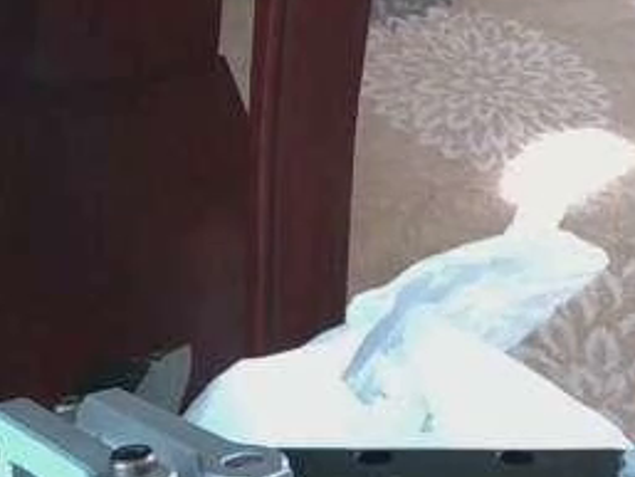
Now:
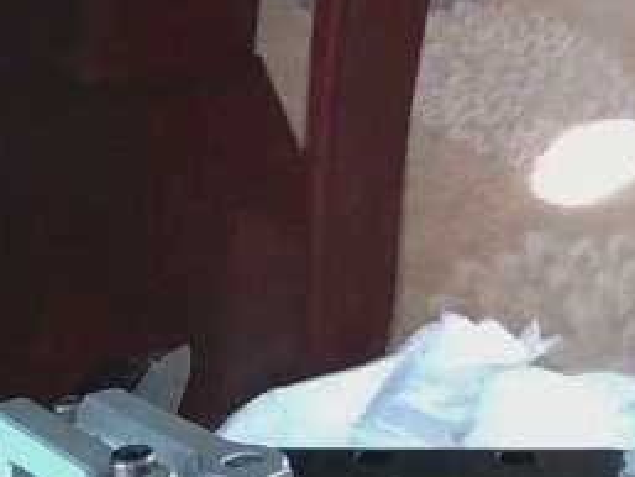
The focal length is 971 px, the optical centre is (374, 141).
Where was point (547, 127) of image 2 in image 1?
[517, 133]
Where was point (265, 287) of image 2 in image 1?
[217, 289]
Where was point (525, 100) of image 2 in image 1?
[496, 106]
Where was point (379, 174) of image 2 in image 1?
[326, 170]
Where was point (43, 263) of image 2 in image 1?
out of view
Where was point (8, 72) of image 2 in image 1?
out of view
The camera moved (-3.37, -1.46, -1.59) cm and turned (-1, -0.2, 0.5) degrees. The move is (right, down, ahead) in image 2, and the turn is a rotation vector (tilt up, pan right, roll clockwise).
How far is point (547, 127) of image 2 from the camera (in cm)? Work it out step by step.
Same point in image 1: (517, 133)
Lens distortion: small
Without the rotation = (517, 133) rotated by (1, 0.2, -0.5) degrees = (520, 115)
Disparity in x = 520 - 547 = -27 px
Pixels from centre = 520 - 374 = 146 px
Depth = (focal length * move right - pixels from centre * move ahead) / disparity = (971 * (-3.37) - 146 * (-1.59)) / (-27) = (-3272.27 - (-232.14)) / (-27) = -3040.13 / (-27) = 112.6 cm
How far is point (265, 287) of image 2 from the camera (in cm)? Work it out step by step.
Same point in image 1: (217, 289)
Lens distortion: small
Without the rotation = (217, 289) rotated by (1, 0.2, -0.5) degrees = (222, 273)
Disparity in x = 222 - 265 = -43 px
Pixels from centre = 222 - 374 = -152 px
Depth = (focal length * move right - pixels from centre * move ahead) / disparity = (971 * (-3.37) - (-152) * (-1.59)) / (-43) = (-3272.27 - 241.68) / (-43) = -3513.95 / (-43) = 81.7 cm
